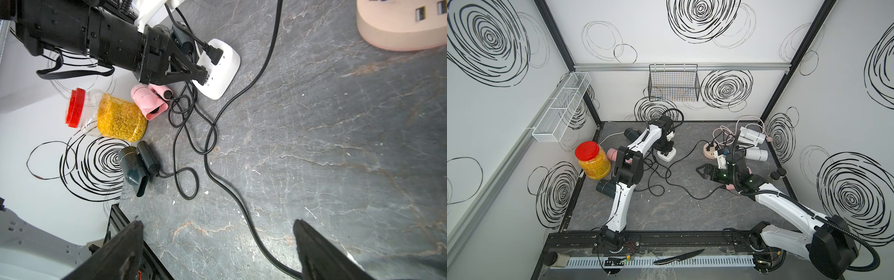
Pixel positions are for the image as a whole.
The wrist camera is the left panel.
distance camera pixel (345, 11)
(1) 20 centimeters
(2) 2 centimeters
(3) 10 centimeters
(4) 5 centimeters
(1) 20 centimeters

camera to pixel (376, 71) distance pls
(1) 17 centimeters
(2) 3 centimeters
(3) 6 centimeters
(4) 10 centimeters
(1) 17 centimeters

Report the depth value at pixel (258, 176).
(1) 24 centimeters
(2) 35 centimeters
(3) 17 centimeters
(1) 24 centimeters

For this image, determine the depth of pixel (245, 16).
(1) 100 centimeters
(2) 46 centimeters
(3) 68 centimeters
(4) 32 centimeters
(4) 32 centimeters

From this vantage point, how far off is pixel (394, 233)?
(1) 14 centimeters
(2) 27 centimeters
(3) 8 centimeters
(1) 14 centimeters

